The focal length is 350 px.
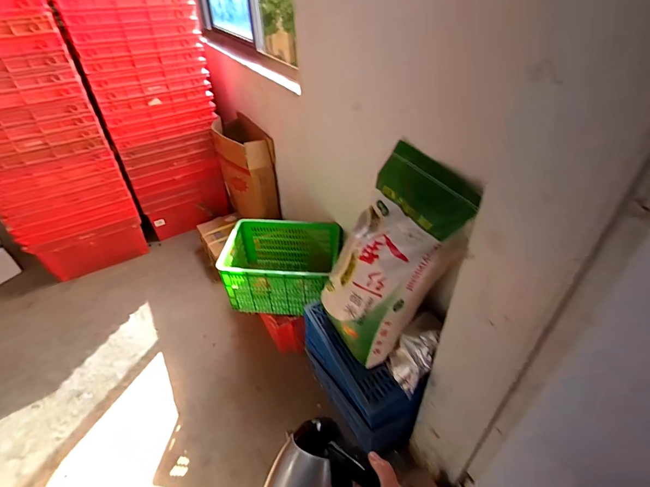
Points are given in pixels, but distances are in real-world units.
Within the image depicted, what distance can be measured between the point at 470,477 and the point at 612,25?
1125 millimetres

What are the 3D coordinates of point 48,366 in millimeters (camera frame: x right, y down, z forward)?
(-1353, 605, 1731)

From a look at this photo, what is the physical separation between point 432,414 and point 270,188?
4.934 ft

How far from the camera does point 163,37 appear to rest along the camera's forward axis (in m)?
1.847

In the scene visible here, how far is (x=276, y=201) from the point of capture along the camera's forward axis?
7.216 feet

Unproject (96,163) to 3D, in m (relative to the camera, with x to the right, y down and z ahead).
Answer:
(-1.247, -0.440, 1.932)

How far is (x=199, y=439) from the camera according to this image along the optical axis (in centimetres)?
143.9

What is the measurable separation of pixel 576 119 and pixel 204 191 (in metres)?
2.302

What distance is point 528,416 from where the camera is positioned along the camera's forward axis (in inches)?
31.14

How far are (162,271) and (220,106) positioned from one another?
4.066ft

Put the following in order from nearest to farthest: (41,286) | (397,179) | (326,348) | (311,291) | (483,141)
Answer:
(483,141), (397,179), (326,348), (311,291), (41,286)

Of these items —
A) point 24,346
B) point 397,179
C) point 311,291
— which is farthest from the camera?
point 24,346

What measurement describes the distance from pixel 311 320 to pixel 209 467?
2.356ft

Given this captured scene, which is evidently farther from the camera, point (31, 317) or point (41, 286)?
point (41, 286)

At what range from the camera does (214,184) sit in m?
2.466

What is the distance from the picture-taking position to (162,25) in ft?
5.942

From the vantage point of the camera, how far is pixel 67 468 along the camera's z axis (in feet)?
4.369

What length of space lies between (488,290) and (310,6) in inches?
44.44

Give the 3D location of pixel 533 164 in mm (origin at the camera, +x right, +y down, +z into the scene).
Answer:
(327, -123, 553)

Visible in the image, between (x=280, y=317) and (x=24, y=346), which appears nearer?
(x=280, y=317)

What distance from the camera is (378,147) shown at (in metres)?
1.161

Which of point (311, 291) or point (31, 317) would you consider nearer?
point (311, 291)

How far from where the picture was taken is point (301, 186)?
1.879 meters
